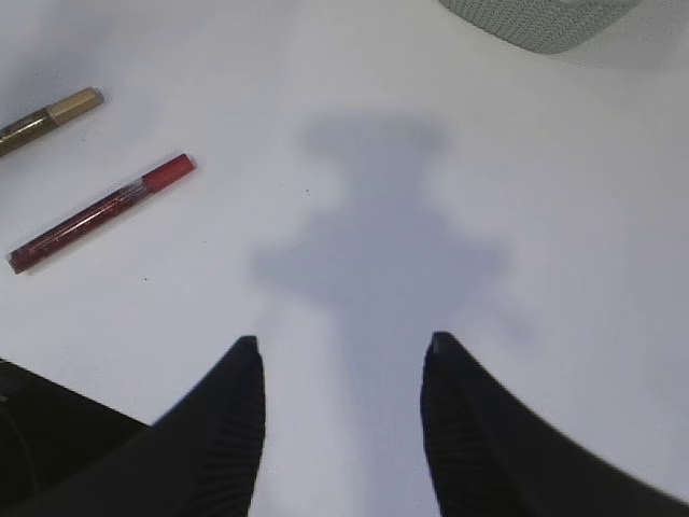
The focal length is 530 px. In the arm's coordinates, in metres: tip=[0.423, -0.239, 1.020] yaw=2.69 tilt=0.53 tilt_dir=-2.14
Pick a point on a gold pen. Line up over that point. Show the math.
Gold pen: pixel (58, 113)
Where the gripper would land: (312, 310)
Offset right in the image ≈ -0.168 m
Offset up in the image ≈ 0.134 m
Image right, in the arm's axes = (cos(yaw), sin(yaw)) = (cos(2.69), sin(2.69)) = (-0.900, 0.436)
Image up, in the arm's axes = (-sin(yaw), cos(yaw)) = (-0.436, -0.900)
Move = offset right × image right + offset up × image up = -0.168 × (-0.900, 0.436) + 0.134 × (-0.436, -0.900) = (0.093, -0.194) m
New position = tip + move = (0.423, -0.239) + (0.093, -0.194) = (0.516, -0.433) m
Length of the move = √(0.093² + (-0.194)²) = 0.215 m
Lined up to begin with (within 0.02 m)? 0.215 ≥ 0.02, so no
